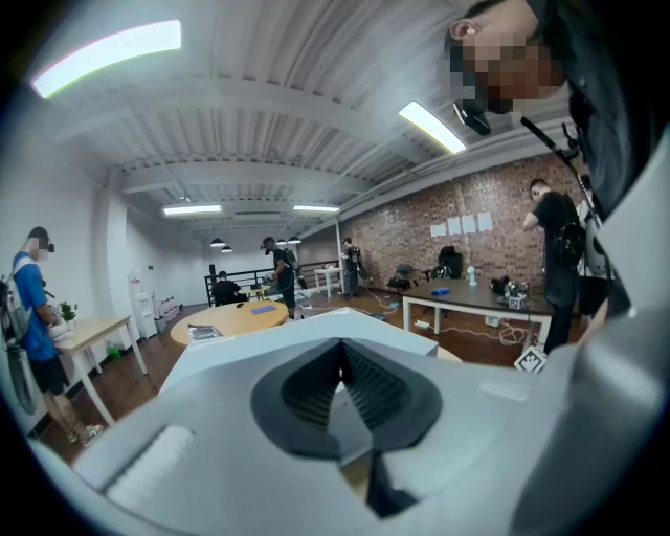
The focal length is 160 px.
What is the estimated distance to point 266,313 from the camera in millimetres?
1180

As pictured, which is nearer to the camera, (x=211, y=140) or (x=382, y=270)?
(x=211, y=140)

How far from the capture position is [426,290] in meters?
1.308

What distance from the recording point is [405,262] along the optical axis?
327.2 centimetres

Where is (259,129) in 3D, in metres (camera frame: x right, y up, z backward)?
(-0.981, 1.732, -1.568)

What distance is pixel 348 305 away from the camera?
10.755 ft

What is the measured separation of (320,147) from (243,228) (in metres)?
3.781

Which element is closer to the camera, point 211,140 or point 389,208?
point 211,140

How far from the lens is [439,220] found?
254.3 centimetres

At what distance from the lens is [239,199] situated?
361.6 cm

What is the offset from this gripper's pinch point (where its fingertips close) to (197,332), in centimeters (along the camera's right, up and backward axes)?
(-86.1, -38.8, -63.5)

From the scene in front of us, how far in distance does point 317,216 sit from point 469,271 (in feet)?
14.859

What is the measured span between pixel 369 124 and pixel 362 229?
2913 mm

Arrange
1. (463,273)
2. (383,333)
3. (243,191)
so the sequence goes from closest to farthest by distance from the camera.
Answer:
(383,333)
(463,273)
(243,191)

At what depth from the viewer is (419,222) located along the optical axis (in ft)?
9.507

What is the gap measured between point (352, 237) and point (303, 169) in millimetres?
2557

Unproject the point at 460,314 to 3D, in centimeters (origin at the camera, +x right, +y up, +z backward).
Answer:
(192.7, -81.2, -196.3)

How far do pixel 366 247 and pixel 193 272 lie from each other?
552.1cm

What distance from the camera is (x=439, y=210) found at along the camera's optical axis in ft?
8.277

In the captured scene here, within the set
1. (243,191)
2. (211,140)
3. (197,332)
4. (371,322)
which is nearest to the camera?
(371,322)

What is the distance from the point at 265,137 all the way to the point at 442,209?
312.7 centimetres

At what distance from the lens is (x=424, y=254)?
2.878 metres

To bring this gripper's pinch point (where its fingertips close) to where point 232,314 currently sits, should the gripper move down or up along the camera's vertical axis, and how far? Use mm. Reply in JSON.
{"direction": "down", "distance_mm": 406}

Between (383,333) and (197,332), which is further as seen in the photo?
(197,332)

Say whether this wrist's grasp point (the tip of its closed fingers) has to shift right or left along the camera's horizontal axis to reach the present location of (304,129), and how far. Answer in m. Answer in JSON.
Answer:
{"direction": "left", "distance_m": 0.416}

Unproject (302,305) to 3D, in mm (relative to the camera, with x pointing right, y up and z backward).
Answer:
(-757, -1020, -3562)

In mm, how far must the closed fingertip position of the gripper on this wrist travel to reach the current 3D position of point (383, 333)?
217
